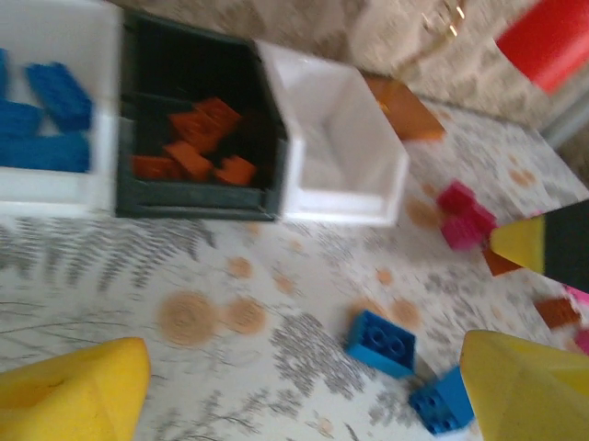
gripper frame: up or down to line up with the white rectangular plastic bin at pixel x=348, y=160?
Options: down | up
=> down
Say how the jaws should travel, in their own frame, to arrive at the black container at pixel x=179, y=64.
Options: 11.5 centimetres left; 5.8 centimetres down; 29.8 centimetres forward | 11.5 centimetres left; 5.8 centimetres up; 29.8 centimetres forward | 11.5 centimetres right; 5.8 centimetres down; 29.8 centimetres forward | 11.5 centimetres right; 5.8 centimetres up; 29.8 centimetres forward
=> 11.5 centimetres left; 5.8 centimetres up; 29.8 centimetres forward
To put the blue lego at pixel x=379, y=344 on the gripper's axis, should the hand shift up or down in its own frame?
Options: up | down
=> down
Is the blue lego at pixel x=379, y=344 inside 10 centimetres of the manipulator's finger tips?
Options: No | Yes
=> No
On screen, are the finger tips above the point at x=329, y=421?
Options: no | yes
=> yes
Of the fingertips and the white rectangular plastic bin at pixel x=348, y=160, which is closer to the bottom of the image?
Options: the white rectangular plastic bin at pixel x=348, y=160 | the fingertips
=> the fingertips
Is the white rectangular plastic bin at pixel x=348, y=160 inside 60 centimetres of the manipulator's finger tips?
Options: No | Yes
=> Yes
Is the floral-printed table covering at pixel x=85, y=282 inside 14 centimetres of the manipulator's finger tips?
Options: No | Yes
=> No
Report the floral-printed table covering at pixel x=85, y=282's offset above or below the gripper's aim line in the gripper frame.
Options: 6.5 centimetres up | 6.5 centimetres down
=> 6.5 centimetres down
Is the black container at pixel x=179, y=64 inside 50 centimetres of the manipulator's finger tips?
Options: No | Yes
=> Yes
